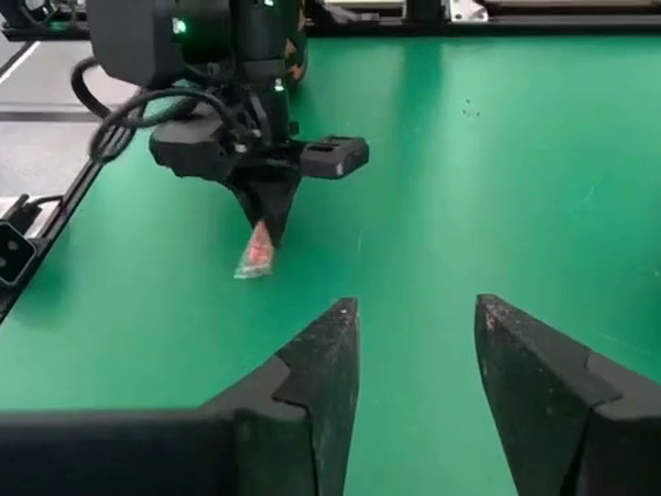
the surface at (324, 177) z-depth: 32.8 centimeters
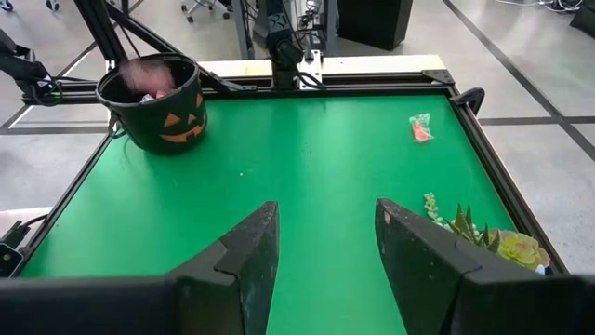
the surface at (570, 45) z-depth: 246.9 centimeters
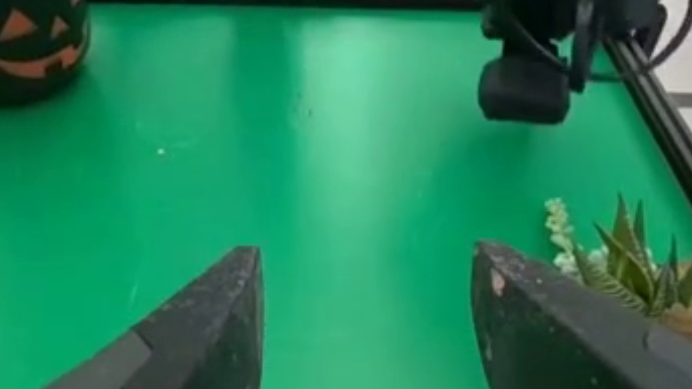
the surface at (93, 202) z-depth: 49.4 centimeters
